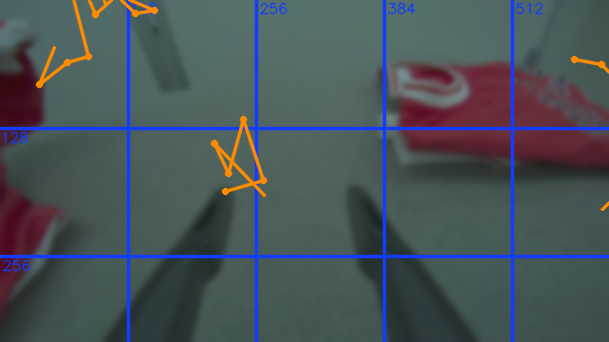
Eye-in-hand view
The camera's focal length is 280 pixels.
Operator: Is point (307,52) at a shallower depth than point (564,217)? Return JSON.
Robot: {"estimate": false}
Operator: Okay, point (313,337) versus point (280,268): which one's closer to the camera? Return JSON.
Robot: {"estimate": "point (313,337)"}
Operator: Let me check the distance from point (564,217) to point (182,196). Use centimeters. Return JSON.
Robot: {"estimate_cm": 27.4}
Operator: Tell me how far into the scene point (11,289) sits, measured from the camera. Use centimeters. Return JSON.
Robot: {"estimate_cm": 15.1}
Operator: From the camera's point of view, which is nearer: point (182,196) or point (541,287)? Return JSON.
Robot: {"estimate": "point (541,287)"}
